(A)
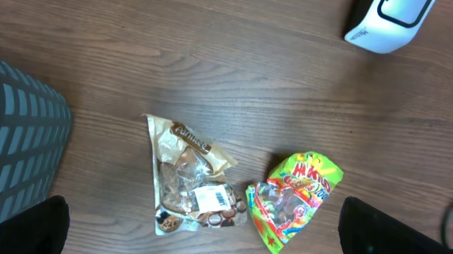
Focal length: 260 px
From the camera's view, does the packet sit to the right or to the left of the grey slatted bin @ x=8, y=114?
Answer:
right
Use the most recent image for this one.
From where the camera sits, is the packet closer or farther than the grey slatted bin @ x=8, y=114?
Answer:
farther
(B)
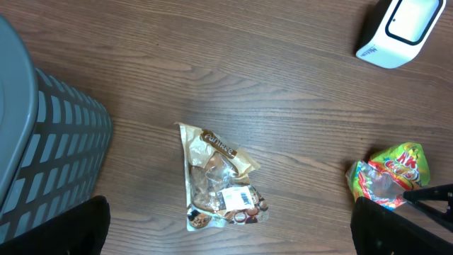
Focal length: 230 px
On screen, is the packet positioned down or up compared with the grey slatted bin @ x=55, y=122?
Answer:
down
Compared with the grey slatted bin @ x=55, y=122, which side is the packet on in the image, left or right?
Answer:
right
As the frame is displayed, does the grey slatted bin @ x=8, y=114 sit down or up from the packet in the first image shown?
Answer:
up
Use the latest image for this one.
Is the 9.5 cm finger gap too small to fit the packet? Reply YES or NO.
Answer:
YES
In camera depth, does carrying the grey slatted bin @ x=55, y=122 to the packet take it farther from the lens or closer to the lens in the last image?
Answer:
farther
